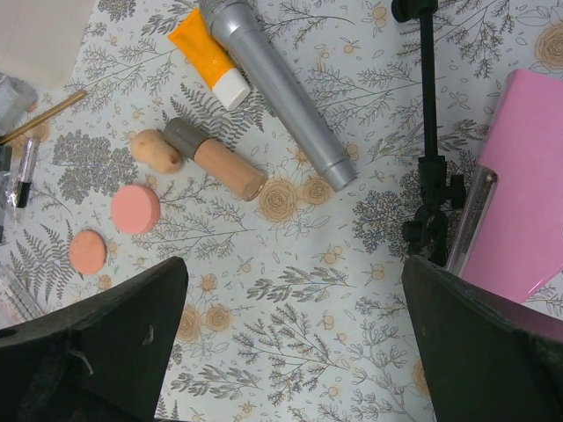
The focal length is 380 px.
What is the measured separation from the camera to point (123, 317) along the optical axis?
95mm

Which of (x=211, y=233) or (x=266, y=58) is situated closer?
(x=266, y=58)

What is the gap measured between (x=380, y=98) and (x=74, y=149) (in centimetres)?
36.8

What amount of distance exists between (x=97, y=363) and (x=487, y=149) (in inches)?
10.21

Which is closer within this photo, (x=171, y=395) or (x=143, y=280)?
(x=143, y=280)

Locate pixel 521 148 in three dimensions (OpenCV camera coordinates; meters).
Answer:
(0.156, -0.041, 0.240)

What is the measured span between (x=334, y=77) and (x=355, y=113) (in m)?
0.042

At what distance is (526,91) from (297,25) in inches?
9.13

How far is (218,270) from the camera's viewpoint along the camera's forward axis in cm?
40.7

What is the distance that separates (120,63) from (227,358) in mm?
358

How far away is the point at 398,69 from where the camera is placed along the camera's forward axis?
1.144 ft

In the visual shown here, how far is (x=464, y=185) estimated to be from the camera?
1.076 ft

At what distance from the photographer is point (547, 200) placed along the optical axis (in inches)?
9.32

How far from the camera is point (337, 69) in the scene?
0.368 m

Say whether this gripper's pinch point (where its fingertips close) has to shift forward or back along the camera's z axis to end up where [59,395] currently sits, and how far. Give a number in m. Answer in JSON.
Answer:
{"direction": "back", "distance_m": 0.078}

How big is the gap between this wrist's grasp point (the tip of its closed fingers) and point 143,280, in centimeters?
5.9

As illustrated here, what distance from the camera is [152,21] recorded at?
0.440 m

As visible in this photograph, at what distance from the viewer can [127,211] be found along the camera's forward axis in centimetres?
42.8

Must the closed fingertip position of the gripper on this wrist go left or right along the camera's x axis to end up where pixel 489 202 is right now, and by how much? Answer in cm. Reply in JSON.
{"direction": "right", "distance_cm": 13.9}

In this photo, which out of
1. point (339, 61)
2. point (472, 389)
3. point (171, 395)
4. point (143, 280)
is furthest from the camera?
point (171, 395)

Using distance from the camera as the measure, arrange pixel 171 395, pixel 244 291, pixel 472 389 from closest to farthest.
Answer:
pixel 472 389 → pixel 244 291 → pixel 171 395

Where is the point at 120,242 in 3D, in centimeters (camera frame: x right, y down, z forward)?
(-18.7, 3.7, 45.0)

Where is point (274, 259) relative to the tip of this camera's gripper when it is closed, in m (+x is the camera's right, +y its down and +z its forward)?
(-0.012, 0.030, 0.238)

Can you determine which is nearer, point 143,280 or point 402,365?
point 143,280

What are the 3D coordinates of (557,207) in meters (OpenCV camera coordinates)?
(0.177, -0.003, 0.235)

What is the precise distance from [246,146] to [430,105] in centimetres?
18.5

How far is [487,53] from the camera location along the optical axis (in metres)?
0.324
